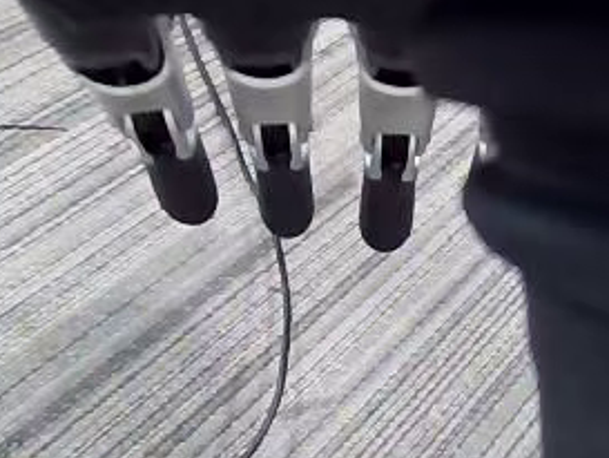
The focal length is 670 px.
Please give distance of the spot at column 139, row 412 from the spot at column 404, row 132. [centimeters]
approximately 40.2 centimeters
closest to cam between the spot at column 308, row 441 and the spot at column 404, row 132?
the spot at column 404, row 132
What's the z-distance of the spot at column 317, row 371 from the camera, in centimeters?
approximately 52.7 centimeters
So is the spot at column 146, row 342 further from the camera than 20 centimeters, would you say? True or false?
true
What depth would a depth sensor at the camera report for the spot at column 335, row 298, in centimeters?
approximately 56.3 centimeters
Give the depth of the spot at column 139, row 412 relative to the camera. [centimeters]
approximately 49.3 centimeters
